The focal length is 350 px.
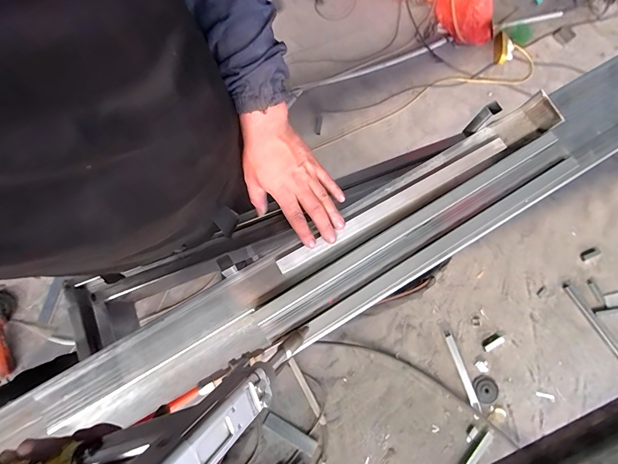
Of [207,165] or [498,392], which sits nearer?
[207,165]

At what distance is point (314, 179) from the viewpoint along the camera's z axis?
49.7 cm

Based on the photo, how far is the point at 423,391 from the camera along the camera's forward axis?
126.4 centimetres

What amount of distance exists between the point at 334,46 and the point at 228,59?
1.428 m

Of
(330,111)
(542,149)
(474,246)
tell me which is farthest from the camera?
(330,111)

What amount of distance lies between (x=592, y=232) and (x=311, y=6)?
157.5 centimetres

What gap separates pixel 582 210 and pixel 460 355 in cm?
79.2

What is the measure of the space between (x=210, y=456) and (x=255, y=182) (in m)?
0.325

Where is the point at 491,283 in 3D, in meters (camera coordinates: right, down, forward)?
(0.721, 0.202, 1.361)

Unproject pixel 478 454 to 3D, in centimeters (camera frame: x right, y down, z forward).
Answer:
(58.7, 76.6, 119.3)

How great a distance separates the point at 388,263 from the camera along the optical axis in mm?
515

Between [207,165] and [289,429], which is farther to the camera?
[289,429]

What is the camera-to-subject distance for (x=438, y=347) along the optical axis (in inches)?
50.75

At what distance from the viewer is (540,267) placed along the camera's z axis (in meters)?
1.359

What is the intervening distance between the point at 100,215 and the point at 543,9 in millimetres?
2136

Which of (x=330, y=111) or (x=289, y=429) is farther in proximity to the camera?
(x=330, y=111)

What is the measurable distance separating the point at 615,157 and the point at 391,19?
1146mm

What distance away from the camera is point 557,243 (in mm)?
1377

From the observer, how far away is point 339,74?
162.6 centimetres

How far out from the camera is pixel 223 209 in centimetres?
47.8

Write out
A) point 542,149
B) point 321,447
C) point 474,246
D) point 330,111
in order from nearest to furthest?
1. point 542,149
2. point 321,447
3. point 474,246
4. point 330,111

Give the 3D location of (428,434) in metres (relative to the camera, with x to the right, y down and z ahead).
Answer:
(0.424, 0.716, 1.233)

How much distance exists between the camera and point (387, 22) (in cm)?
163.6
